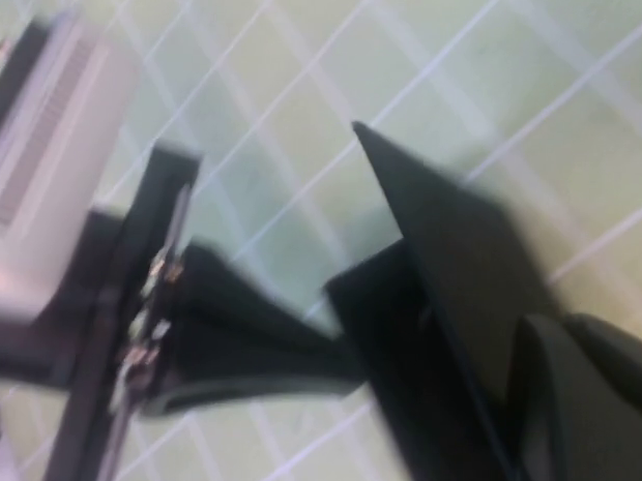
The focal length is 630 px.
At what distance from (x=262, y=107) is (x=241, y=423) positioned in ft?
0.528

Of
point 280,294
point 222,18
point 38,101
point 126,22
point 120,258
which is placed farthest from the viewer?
point 126,22

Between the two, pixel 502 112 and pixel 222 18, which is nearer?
pixel 502 112

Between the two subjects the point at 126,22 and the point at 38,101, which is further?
the point at 126,22

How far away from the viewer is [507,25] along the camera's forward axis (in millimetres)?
248

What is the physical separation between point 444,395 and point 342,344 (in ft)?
0.142

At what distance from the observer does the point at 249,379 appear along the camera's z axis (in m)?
0.204

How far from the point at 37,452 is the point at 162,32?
28.7cm

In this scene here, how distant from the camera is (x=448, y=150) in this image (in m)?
0.256

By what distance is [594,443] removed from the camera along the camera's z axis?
7.4 cm

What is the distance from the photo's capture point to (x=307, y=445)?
11.10 inches

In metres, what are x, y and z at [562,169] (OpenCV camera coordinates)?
(0.087, -0.026, 0.227)

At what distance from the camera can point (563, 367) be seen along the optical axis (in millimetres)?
94

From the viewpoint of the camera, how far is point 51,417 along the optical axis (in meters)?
0.416

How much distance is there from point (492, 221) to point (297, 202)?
0.108m

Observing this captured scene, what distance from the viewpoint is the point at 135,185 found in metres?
0.384

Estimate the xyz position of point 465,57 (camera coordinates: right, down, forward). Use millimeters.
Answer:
(59, -74, 258)

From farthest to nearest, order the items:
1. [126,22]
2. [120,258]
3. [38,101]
1. [126,22]
2. [120,258]
3. [38,101]

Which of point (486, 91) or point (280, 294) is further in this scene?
point (280, 294)

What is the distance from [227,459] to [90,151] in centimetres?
19.7

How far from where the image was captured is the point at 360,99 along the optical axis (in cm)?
28.8

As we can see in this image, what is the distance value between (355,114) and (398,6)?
50 millimetres

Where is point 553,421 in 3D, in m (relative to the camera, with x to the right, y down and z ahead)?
(0.030, 0.023, 0.081)
